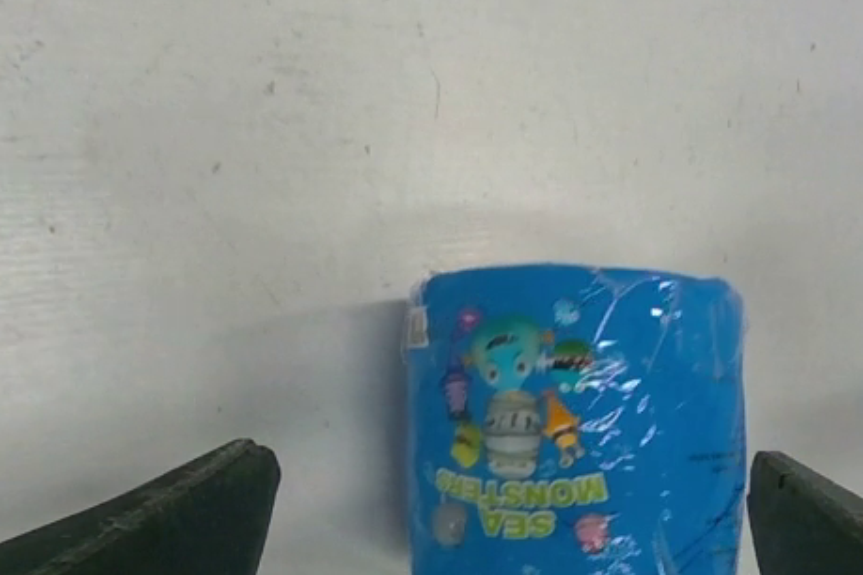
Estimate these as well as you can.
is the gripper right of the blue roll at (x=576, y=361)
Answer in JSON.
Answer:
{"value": false}
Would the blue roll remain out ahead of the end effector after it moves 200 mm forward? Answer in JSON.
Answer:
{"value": false}
